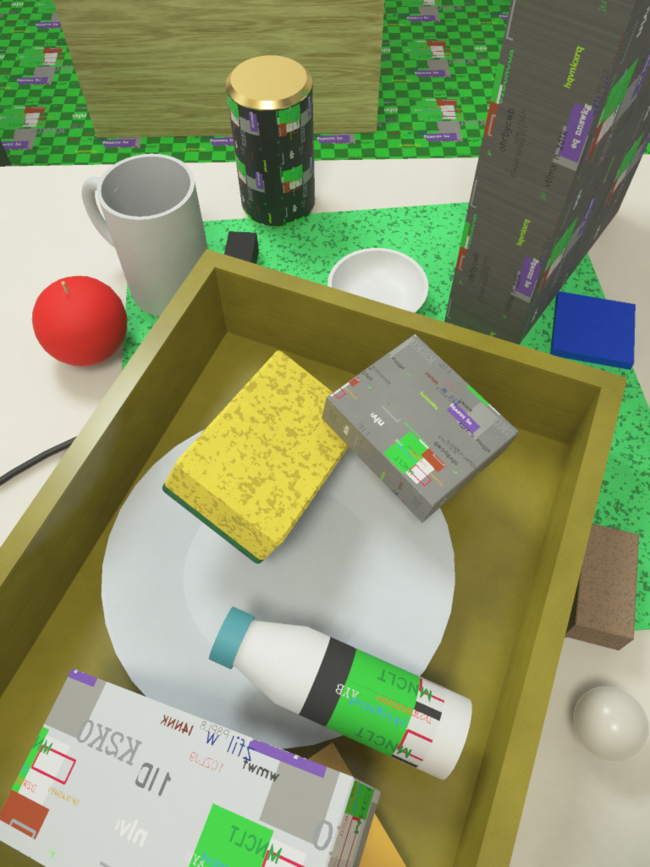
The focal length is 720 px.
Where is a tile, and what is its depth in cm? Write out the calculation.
Location: (593, 330)
Opposite edges: (554, 323), (634, 337)
Size in pixels = sqrt((634 - 554)**2 + (337 - 323)**2) = 81 px
Physical size ~ 6.2 cm
Distance = focal length * physical size / size in pixels = 720 * 6.2 / 81 = 55.1 cm
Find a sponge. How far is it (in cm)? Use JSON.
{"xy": [260, 460], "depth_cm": 41.4}
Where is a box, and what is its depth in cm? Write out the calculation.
Location: (418, 426)
Opposite edges: (366, 369), (472, 479)
Size in pixels = sqrt((472 - 366)**2 + (479 - 369)**2) = 153 px
Physical size ~ 9.1 cm
Distance = focal length * physical size / size in pixels = 720 * 9.1 / 153 = 42.8 cm
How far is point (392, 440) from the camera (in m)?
0.416
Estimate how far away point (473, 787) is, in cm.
39.8
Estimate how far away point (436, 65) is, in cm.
189.3
